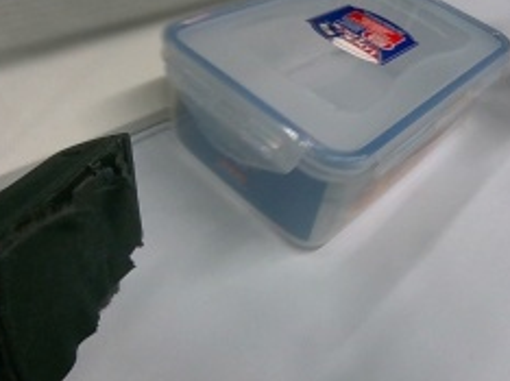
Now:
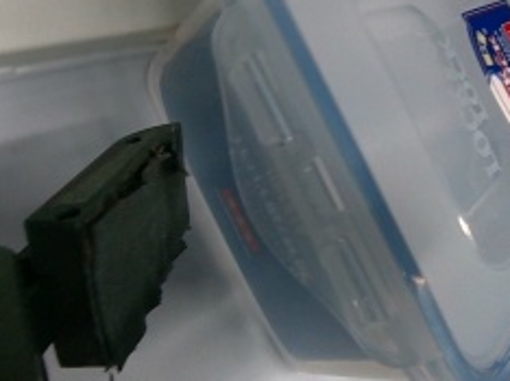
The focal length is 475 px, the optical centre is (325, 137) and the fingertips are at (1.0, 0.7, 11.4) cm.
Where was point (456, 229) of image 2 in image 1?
[318, 103]
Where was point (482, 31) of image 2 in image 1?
[325, 22]
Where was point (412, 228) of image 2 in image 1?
[281, 105]
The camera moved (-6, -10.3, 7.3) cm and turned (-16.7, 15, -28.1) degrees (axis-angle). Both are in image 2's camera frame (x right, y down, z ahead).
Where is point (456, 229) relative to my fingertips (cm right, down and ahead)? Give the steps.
Match in image 1: (318, 103)
Lens distortion: small
Corrected for the turn = (318, 103) rotated by (16.7, -15, 28.1) degrees = (245, -73)
Parallax in y = -73 - 229 = -302 px
Pixels from centre = -73 - 137 = -210 px
Depth = (focal length · move down - pixels from centre · move ahead) / parallax = (475 · (-10.3) - (-210) · 7.3) / (-302) = (-4892.5 - (-1533)) / (-302) = -3359.5 / (-302) = 11.1 cm
Right of the camera = (x - centre x) · depth / focal length = (456 - 325) · 11.1 / 475 = 3.1 cm
Down from the camera = (y - centre y) · depth / focal length = (229 - 137) · 11.1 / 475 = 2.1 cm
Offset = (right, down, depth) - fingertips = (3.1, 2.1, 11.1) - (1.0, 0.7, 11.4) = (2.1, 1.4, -0.3) cm
Between the fingers? maybe
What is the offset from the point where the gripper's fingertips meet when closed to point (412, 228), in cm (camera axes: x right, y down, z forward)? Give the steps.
Match in image 1: (281, 105)
Lens distortion: small
Corrected for the turn = (281, 105) rotated by (16.7, -15, 28.1) degrees = (206, -95)
Parallax in y = -95 - 228 = -323 px
Pixels from centre = -95 - 137 = -232 px
Depth = (focal length · move down - pixels from centre · move ahead) / parallax = (475 · (-10.3) - (-232) · 7.3) / (-323) = (-4892.5 - (-1693.6)) / (-323) = -3198.9 / (-323) = 9.9 cm
Right of the camera = (x - centre x) · depth / focal length = (412 - 325) · 9.9 / 475 = 1.8 cm
Down from the camera = (y - centre y) · depth / focal length = (228 - 137) · 9.9 / 475 = 1.9 cm
Offset = (right, down, depth) - fingertips = (1.8, 1.9, 9.9) - (1.0, 0.7, 11.4) = (0.8, 1.2, -1.5) cm
Between the fingers? yes
